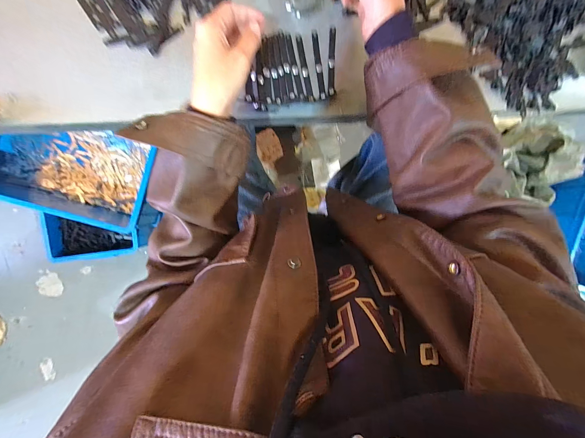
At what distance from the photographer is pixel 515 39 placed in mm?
366

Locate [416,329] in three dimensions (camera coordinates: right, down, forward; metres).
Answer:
(0.086, 0.076, 0.178)

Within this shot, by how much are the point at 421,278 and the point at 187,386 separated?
7.02 inches

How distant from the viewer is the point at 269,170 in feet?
3.70

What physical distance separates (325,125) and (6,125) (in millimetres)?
851

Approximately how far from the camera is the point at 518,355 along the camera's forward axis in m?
0.13

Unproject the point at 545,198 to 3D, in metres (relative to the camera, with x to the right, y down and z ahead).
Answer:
(1.072, -0.086, 1.090)

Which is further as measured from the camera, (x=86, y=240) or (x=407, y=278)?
(x=86, y=240)

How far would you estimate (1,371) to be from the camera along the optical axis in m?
1.16

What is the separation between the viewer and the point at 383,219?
0.905 feet

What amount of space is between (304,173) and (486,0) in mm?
738

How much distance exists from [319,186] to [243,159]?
77.4cm

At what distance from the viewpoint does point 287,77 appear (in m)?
0.34

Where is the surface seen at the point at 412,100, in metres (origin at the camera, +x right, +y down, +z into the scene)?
(0.121, -0.120, 0.259)

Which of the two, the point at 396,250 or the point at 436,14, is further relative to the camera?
the point at 436,14

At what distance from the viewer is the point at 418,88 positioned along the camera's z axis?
0.824 feet

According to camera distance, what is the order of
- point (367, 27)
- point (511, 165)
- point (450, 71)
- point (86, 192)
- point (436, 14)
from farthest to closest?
point (511, 165) → point (86, 192) → point (436, 14) → point (367, 27) → point (450, 71)

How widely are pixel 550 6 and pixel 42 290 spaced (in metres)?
1.71

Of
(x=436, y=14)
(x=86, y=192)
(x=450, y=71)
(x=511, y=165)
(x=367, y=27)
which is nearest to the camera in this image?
(x=450, y=71)

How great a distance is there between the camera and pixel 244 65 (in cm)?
25.0

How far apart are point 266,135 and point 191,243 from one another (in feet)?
2.76

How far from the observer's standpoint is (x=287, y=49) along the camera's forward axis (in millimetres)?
343

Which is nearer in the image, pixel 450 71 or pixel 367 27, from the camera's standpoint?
pixel 450 71
